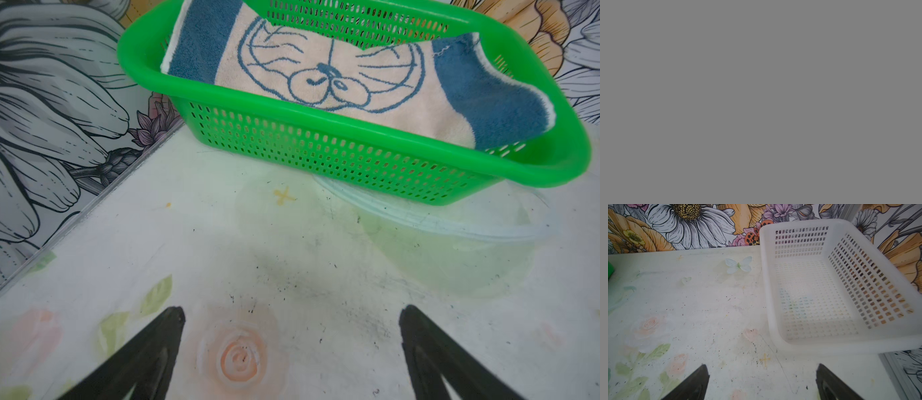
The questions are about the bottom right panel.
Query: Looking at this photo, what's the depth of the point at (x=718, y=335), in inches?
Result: Maybe 11.0 inches.
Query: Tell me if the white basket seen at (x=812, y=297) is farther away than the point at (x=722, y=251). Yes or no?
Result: no
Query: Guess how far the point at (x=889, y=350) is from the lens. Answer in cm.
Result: Close to 15.0 centimeters.
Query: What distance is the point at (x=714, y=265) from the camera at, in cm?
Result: 41.0 centimeters from the camera.
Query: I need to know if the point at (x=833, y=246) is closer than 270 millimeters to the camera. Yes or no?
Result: no
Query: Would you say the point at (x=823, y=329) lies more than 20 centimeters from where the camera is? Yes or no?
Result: yes
